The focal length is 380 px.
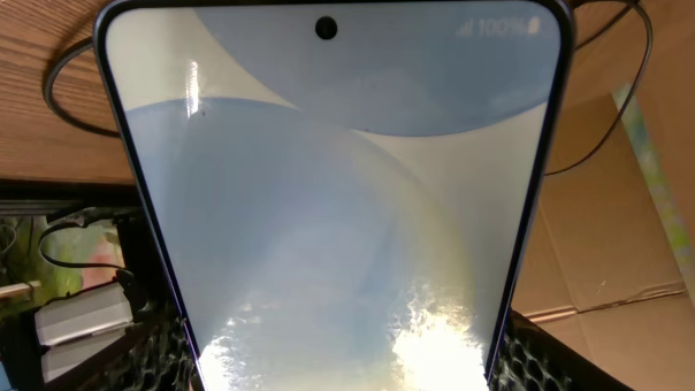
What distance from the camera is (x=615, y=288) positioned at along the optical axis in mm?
811

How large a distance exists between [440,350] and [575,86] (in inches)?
26.96

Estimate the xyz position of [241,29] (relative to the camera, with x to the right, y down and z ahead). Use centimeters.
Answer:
(-1.7, -2.6, 5.9)

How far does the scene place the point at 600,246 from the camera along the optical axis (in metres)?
0.821

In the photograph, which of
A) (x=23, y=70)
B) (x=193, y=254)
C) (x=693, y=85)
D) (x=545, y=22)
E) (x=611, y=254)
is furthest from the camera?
(x=611, y=254)

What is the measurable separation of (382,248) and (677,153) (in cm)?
85.7

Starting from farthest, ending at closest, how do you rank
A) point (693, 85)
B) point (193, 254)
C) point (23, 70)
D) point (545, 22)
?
1. point (693, 85)
2. point (23, 70)
3. point (193, 254)
4. point (545, 22)

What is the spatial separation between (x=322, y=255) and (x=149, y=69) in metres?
0.047

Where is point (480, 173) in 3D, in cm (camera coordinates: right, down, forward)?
(2.5, -0.4, 7.0)

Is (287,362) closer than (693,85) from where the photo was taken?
Yes

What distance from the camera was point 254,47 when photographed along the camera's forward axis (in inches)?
2.36

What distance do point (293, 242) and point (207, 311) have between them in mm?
30

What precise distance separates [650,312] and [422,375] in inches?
37.79

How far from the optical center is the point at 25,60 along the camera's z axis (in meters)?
0.193

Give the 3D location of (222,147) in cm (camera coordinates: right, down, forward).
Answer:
(-2.3, -0.9, 6.9)

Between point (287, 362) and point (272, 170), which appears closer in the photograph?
point (272, 170)

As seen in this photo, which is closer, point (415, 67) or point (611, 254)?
point (415, 67)

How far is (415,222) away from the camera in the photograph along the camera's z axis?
0.075 metres

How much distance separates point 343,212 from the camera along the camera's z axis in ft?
0.245

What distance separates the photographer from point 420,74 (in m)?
0.062

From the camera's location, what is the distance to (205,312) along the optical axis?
8.8cm

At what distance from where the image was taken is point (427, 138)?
0.220 feet
